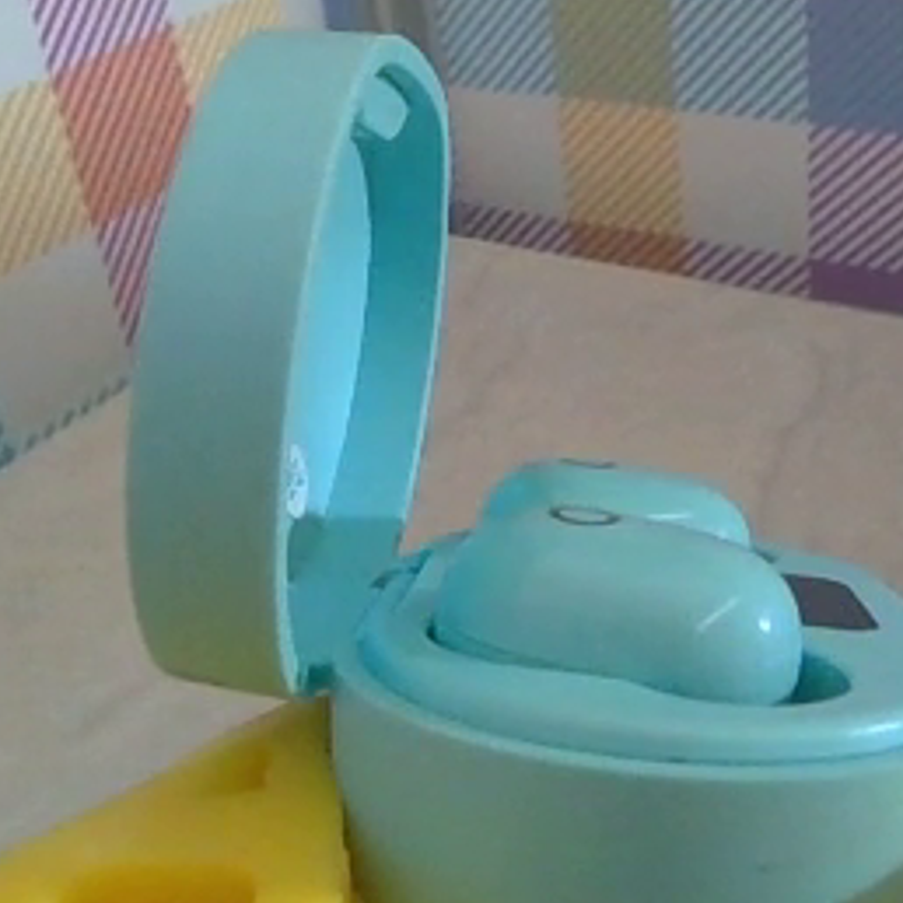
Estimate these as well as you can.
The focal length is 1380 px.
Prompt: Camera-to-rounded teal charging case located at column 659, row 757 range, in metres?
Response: 0.065

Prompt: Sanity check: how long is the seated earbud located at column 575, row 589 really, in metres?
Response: 0.020

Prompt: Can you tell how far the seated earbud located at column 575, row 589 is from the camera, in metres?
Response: 0.073

